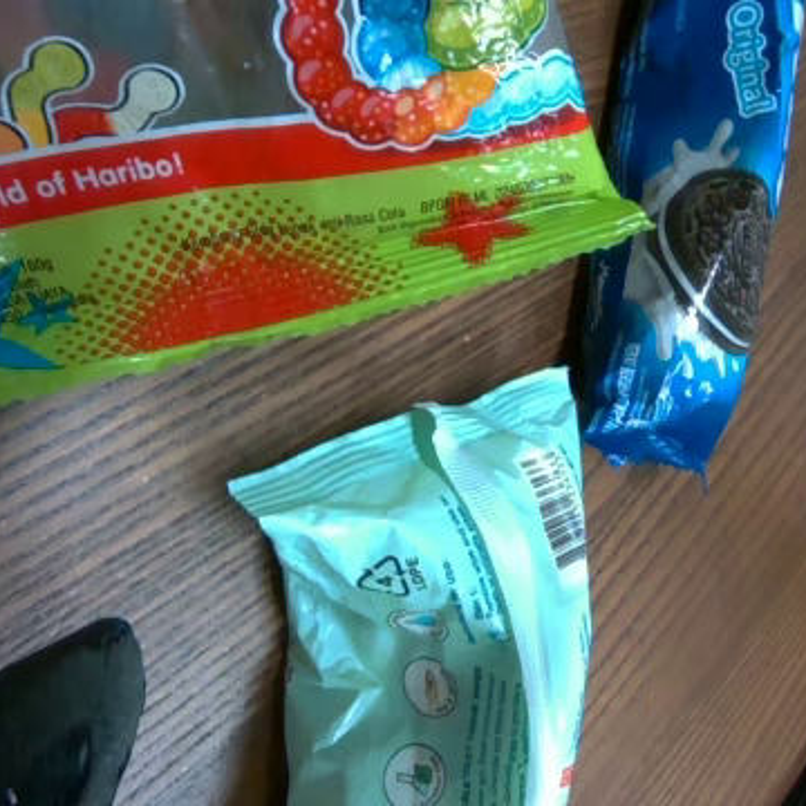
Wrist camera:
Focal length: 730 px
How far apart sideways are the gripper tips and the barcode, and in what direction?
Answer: My estimate is 0.007 m to the right.
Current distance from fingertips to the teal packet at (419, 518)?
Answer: Looks like 0.040 m.
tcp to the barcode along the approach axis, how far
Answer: 0.064 m or so.
